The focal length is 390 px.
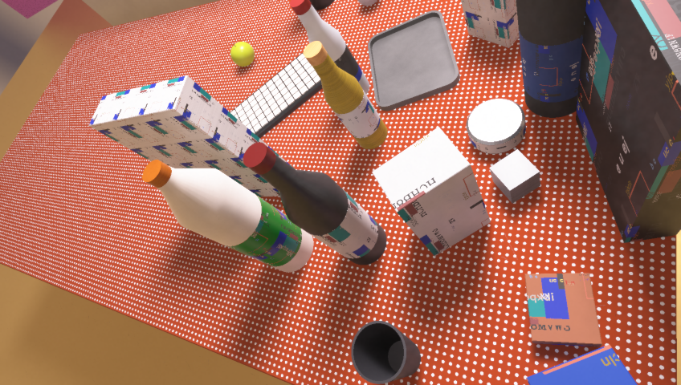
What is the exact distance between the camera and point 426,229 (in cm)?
50.5

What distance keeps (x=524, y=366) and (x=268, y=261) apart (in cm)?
39.0

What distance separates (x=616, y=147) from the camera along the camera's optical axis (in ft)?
1.389

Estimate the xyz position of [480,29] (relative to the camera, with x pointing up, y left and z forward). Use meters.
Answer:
(0.292, -0.251, 0.695)

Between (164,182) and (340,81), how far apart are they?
29.1cm

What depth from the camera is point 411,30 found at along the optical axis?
31.52 inches

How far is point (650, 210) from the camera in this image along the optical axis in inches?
15.75

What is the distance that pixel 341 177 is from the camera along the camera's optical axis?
72.5cm

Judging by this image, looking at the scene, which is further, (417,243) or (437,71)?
(437,71)

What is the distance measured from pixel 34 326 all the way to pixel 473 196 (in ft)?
7.740

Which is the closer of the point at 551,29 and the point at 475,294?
the point at 551,29

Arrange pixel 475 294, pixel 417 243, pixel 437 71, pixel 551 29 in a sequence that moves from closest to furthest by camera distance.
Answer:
pixel 551 29 < pixel 475 294 < pixel 417 243 < pixel 437 71

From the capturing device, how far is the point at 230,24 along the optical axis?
1.140 m

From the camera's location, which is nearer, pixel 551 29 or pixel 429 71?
pixel 551 29

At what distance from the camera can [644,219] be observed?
0.420m

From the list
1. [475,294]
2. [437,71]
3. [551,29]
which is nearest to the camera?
[551,29]

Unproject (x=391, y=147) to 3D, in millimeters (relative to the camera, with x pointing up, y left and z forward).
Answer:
(82, -92, 704)

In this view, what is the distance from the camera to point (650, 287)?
457mm

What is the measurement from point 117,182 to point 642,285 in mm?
1139

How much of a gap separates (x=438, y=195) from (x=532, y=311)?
0.622 feet

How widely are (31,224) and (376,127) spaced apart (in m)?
1.118

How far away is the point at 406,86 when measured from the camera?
0.744 meters

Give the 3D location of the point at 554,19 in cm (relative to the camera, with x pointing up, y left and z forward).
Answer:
(19.5, -24.1, 43.7)
